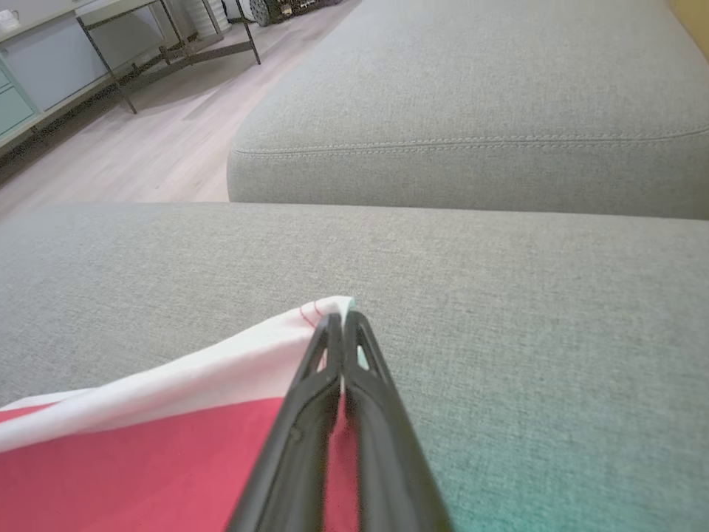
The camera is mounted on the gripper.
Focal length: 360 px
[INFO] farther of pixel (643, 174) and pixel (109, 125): Pixel (109, 125).
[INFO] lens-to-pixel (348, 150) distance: 405 mm.
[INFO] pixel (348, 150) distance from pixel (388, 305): 271 mm.
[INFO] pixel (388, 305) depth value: 175 mm.
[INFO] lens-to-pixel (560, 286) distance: 166 mm.
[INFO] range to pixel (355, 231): 234 mm.
